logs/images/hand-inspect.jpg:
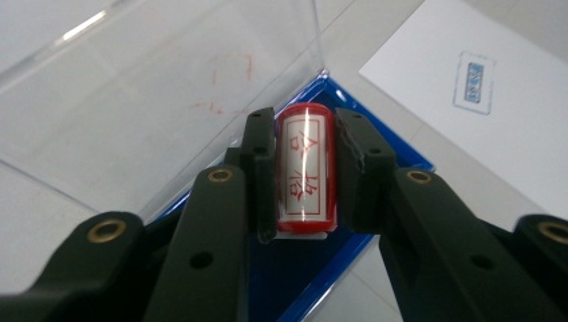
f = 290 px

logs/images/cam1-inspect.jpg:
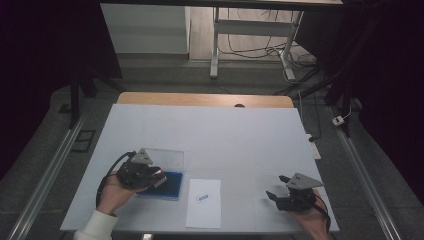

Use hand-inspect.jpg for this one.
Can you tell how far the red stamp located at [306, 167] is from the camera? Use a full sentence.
The camera is separated from the red stamp located at [306, 167] by 10 centimeters.

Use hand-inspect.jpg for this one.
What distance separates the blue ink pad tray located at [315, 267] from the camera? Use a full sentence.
The blue ink pad tray located at [315, 267] appears at a camera distance of 14 centimeters.

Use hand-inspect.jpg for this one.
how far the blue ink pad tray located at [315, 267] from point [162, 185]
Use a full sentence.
A string stretched from the blue ink pad tray located at [315, 267] to point [162, 185] would measure 10 centimeters.

